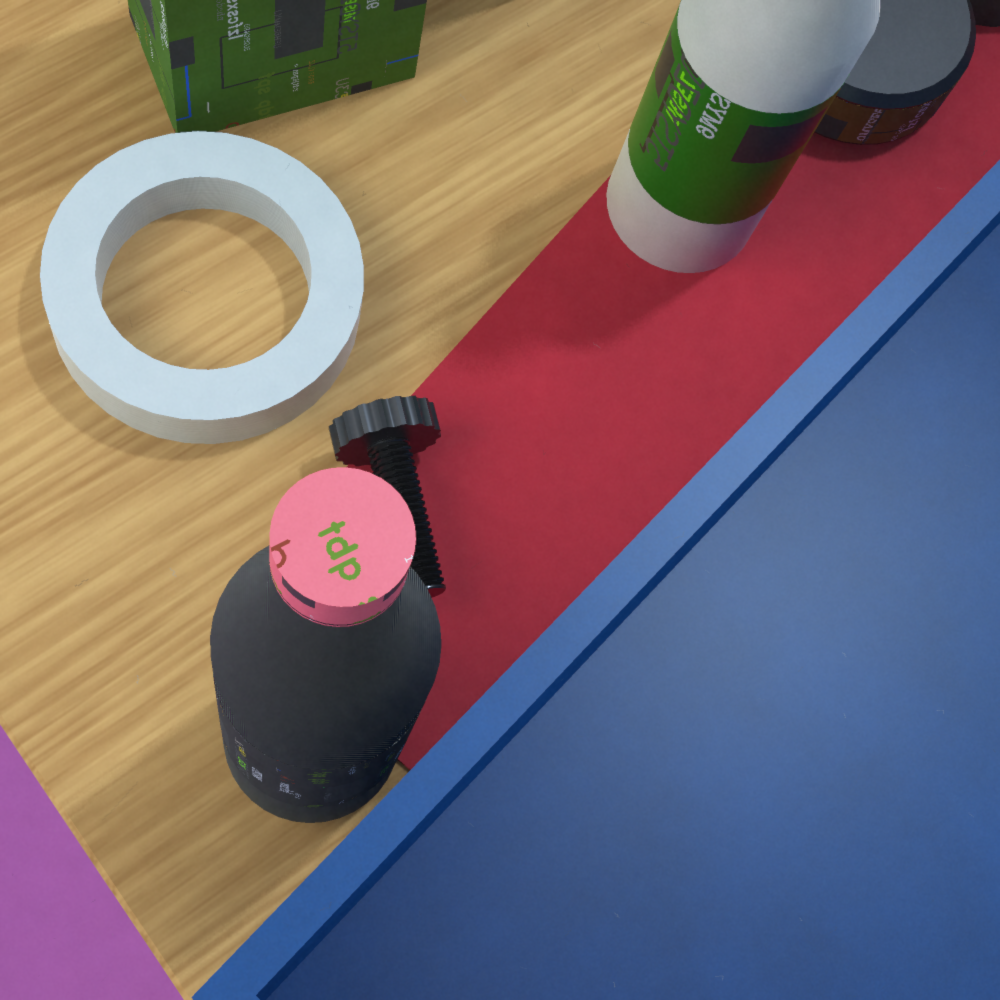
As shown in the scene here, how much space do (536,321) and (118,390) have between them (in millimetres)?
158

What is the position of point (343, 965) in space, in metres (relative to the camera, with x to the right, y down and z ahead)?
(-0.051, 0.151, 0.522)

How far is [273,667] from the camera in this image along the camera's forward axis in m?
0.383

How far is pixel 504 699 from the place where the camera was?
1.268 ft

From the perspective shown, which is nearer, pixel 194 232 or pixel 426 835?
pixel 426 835

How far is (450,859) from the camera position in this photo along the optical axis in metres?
0.537

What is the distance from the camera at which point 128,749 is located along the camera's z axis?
53.9 cm

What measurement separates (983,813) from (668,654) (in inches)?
4.90

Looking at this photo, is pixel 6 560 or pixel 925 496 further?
pixel 925 496

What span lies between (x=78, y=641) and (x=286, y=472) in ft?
0.307

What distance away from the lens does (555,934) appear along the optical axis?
1.753 ft

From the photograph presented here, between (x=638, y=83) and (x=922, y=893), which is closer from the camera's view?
(x=922, y=893)

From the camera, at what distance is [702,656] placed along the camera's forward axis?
57.2 centimetres

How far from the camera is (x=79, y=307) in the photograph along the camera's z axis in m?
0.561

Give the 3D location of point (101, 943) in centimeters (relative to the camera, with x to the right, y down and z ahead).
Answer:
(-28.7, 31.9, 115.5)

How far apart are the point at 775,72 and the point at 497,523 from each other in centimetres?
18.5

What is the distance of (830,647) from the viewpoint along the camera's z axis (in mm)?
580
